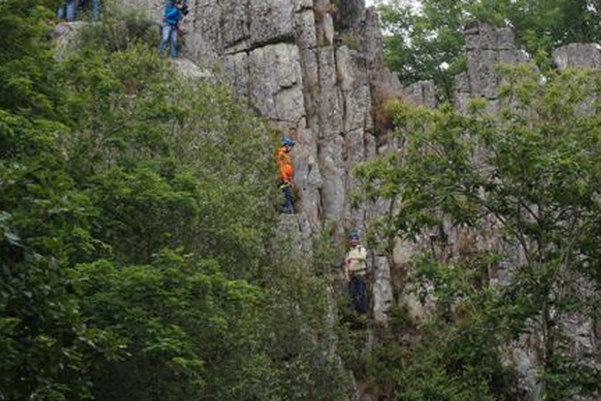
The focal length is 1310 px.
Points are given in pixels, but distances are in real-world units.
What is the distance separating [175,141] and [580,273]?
28.2 feet

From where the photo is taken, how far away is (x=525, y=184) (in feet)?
81.9

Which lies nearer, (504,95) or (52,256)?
(52,256)

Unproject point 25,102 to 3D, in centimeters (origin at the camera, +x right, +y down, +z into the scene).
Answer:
(-415, -148, 1969)

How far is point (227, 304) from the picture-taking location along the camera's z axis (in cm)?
2139

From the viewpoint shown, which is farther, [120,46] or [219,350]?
[120,46]

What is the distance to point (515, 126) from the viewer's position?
25176 mm

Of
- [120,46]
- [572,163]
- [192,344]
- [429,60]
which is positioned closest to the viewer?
[192,344]

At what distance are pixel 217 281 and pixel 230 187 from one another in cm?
644

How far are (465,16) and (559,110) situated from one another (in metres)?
27.0

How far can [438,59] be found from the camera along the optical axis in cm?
5122

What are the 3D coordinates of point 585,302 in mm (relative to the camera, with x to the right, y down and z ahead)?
(5224, 1876, 24292)

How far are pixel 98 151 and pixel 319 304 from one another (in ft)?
24.7

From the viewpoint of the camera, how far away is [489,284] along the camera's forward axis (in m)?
29.2

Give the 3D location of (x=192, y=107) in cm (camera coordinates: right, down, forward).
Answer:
(-235, -202, 2855)

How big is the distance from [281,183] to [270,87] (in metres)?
6.55

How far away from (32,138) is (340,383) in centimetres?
1198

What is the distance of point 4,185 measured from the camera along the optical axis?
9903 mm

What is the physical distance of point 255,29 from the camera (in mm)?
39377

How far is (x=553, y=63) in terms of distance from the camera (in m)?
39.9

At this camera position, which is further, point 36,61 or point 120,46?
point 120,46

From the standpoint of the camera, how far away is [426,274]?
2469 centimetres

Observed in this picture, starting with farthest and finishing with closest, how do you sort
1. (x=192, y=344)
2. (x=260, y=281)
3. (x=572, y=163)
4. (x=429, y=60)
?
1. (x=429, y=60)
2. (x=260, y=281)
3. (x=572, y=163)
4. (x=192, y=344)
